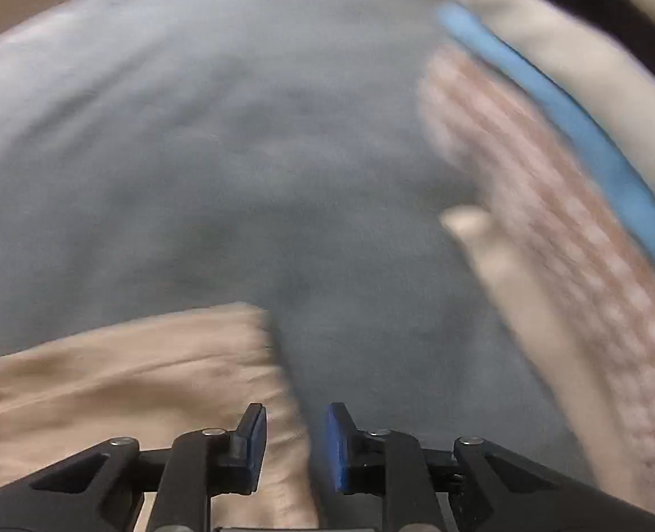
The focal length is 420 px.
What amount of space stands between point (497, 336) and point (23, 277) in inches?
13.01

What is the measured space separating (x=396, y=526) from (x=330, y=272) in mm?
214

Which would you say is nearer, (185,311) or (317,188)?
(185,311)

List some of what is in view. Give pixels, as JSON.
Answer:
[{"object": "trousers", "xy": [73, 378]}]

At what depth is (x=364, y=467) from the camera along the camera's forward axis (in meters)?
0.090

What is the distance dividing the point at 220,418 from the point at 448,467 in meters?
0.145

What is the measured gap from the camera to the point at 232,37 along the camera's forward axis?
42.8cm

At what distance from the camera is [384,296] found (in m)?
0.261

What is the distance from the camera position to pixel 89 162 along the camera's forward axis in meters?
0.315

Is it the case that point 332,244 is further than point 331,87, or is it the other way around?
point 331,87

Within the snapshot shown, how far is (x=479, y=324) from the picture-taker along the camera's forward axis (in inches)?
10.03

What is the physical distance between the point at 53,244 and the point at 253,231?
0.505ft

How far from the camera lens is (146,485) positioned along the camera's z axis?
0.080 m

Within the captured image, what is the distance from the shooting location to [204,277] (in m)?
0.261

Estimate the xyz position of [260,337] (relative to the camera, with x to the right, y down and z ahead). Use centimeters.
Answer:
(-3.7, 3.9, 22.9)

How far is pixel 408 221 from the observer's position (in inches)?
11.57

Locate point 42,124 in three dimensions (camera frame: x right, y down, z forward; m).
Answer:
(-0.286, -0.155, 0.349)

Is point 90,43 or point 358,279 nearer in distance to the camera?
point 358,279
